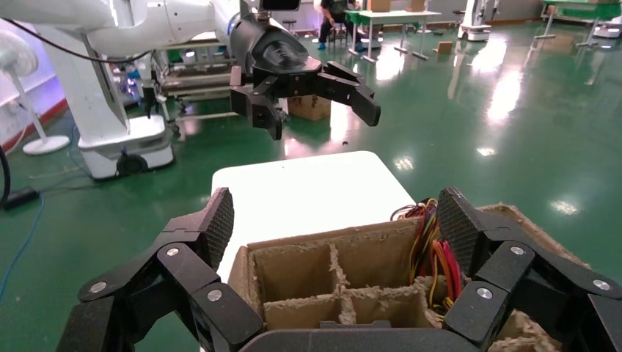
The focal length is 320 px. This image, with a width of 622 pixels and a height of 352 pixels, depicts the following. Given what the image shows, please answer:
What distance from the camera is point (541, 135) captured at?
2.93 meters

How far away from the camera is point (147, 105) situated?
2248 millimetres

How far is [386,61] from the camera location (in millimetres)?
5018

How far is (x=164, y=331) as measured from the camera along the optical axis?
1.41 m

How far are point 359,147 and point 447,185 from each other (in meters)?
0.81

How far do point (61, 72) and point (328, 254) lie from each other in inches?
94.99

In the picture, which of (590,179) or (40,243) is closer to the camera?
(40,243)

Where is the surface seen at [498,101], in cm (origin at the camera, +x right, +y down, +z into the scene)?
(209.6, -88.3, 360.5)

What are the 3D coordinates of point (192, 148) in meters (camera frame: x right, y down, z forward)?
(-1.078, -0.275, 2.843)

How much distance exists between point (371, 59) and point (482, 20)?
3118 millimetres

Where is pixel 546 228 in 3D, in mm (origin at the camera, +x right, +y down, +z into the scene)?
(1414, 299, 1929)

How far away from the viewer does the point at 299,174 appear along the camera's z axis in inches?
41.51

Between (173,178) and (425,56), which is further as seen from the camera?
(425,56)

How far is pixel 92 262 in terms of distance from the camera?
5.797 feet

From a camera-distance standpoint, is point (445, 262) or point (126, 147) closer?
point (445, 262)

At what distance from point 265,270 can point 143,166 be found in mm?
2407

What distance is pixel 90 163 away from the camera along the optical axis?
7.641 feet

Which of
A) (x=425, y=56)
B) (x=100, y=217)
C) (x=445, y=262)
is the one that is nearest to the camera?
(x=445, y=262)

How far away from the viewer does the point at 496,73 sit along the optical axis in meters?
4.43

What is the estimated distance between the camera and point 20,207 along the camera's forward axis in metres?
2.20

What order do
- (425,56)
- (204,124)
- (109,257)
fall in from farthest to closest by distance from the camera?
1. (425,56)
2. (204,124)
3. (109,257)

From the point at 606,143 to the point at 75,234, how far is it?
4.18 m

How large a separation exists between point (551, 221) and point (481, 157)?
2.583ft
